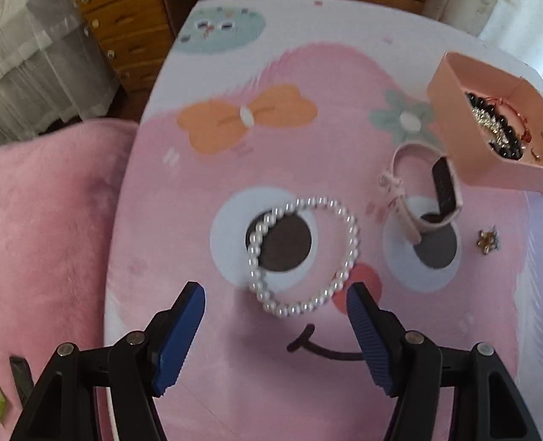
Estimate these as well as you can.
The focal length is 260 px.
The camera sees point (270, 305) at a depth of 15.3 cm.
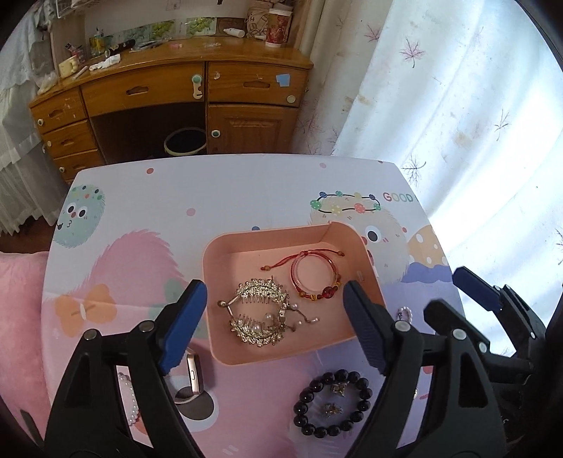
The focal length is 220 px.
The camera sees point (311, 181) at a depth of 34.5 cm.
